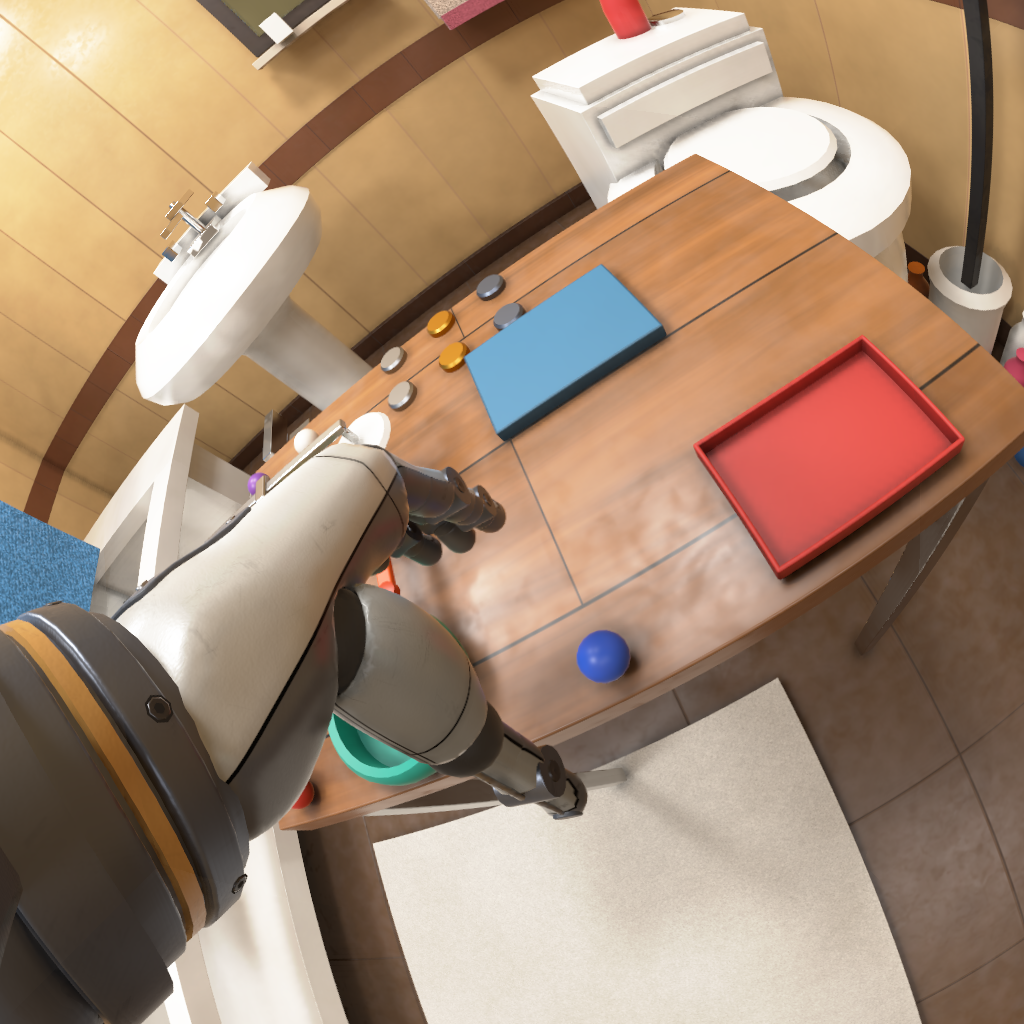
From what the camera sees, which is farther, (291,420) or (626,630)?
(291,420)

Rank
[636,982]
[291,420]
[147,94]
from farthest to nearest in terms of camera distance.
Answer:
[291,420], [147,94], [636,982]

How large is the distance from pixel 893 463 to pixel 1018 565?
93.2cm

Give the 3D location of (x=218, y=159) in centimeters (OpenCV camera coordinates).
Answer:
(-100.0, -120.1, 128.7)

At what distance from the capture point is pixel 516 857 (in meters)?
0.96

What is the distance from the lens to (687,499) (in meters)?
0.28

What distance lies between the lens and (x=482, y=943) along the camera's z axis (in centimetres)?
89.2

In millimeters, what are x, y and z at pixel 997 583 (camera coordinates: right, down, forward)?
(950, 140, 696)

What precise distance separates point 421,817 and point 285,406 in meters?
1.83

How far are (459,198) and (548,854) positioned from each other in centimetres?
208.2

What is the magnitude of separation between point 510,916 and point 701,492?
3.588 feet

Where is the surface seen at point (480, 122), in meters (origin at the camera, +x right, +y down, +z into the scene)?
(-0.113, -1.392, 1.495)

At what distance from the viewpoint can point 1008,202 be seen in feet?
1.81

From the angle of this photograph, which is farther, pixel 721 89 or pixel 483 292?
pixel 721 89

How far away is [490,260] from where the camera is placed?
1.95 m

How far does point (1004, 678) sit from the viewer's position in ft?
2.05

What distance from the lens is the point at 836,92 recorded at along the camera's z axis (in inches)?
31.40

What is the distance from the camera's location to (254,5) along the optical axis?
0.87 m

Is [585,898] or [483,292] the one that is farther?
[585,898]

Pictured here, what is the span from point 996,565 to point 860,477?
919 mm

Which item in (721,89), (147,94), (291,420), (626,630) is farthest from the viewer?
(291,420)

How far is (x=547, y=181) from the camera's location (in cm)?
175.1

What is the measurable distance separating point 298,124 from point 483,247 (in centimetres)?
88.2
